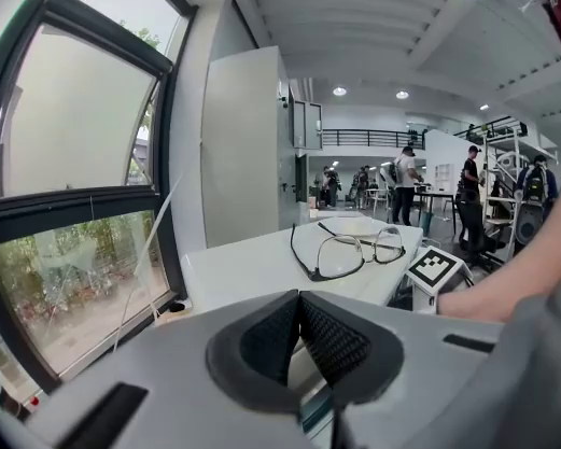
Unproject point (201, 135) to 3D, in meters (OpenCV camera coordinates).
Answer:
(-0.422, -0.461, 0.746)

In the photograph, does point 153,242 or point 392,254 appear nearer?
point 392,254

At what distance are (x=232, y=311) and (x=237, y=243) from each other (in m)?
0.214

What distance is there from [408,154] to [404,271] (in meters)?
3.220

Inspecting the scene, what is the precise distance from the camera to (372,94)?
3978 millimetres

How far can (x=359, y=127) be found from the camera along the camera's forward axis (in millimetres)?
4669

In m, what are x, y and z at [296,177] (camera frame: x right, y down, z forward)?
(0.131, -0.394, 1.303)

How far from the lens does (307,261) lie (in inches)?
7.82

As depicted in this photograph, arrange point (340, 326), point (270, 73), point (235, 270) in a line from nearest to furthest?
point (340, 326) < point (235, 270) < point (270, 73)

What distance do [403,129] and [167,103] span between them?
664.2cm

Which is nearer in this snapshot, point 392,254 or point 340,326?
point 340,326

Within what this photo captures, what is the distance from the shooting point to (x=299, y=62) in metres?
1.501

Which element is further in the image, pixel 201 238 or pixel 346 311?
pixel 201 238

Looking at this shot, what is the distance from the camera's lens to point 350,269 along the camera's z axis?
6.49 inches

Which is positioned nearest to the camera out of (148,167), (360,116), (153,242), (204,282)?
(204,282)

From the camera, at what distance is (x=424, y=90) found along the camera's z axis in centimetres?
316.6

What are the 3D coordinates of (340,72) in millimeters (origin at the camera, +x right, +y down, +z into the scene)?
(716, -1884, 1440)

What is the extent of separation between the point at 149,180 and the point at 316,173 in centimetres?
544.3

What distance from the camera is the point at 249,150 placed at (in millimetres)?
708

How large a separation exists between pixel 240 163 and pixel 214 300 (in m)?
0.703

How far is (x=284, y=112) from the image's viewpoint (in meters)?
0.803

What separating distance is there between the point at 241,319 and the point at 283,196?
31.64 inches

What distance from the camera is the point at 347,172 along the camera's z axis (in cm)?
519.1
